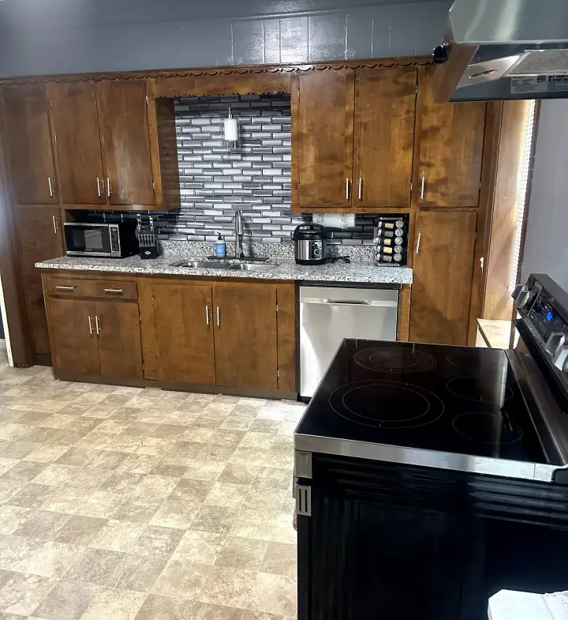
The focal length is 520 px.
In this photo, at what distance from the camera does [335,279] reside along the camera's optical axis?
11.1 feet

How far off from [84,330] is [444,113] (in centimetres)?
297

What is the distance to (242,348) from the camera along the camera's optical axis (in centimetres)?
369

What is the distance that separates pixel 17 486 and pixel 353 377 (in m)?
2.04

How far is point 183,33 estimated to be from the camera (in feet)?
12.2

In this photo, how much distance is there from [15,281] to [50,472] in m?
2.00

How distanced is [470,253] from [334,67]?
4.90 feet

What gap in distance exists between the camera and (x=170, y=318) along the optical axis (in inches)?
148

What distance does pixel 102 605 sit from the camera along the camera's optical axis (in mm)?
1984

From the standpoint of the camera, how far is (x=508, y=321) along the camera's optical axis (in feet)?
10.6

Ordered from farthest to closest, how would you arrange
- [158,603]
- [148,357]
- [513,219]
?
[148,357] → [513,219] → [158,603]

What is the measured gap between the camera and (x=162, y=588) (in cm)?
206

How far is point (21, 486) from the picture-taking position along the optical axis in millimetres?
2752

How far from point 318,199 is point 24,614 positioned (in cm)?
278

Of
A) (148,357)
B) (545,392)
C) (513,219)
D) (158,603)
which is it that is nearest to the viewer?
(545,392)

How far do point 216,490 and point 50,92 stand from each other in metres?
3.10

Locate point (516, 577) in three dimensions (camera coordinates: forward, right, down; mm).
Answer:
(1304, 579, 666)

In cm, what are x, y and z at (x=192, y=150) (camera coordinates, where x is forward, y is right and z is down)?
(403, -70, -123)

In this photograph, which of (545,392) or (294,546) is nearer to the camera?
(545,392)

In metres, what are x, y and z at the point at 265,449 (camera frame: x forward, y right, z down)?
(3.08, -0.11, 0.82)

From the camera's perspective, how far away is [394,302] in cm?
335

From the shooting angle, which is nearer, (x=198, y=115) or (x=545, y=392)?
(x=545, y=392)

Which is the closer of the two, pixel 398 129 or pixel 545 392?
pixel 545 392
